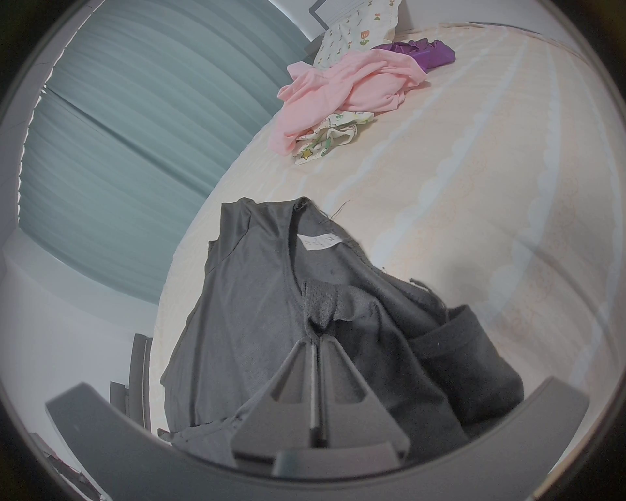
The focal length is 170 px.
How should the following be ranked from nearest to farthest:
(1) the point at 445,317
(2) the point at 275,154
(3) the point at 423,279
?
(1) the point at 445,317 → (3) the point at 423,279 → (2) the point at 275,154

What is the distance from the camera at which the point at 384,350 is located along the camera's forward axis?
3.39 inches

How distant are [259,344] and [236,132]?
5.020 feet

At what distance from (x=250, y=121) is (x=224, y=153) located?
13.52 inches

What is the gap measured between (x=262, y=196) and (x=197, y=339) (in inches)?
11.03

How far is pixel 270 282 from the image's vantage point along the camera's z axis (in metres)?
0.178

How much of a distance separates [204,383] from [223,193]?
0.680m

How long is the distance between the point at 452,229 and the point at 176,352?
0.538m

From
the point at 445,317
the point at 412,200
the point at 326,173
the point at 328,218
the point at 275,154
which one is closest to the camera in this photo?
the point at 445,317

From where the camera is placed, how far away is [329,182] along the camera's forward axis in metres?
0.191

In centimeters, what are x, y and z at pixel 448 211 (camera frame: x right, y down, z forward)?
(9.4, -2.7, 9.6)

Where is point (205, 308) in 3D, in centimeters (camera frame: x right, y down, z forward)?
(-18.5, 10.0, 25.3)

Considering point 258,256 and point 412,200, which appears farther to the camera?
point 258,256

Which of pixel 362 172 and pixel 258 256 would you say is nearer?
pixel 362 172

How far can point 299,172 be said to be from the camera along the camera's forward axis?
252mm

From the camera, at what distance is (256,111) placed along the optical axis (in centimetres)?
108.0

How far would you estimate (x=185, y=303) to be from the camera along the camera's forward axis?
0.395 m

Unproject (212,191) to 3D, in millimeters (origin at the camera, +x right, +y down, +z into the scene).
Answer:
(-680, -403, 1012)

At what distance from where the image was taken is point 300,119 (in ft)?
0.690

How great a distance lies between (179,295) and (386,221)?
65.3cm

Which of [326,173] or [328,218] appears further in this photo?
[326,173]

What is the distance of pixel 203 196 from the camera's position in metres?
1.307

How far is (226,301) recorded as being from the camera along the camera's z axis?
22.0 centimetres
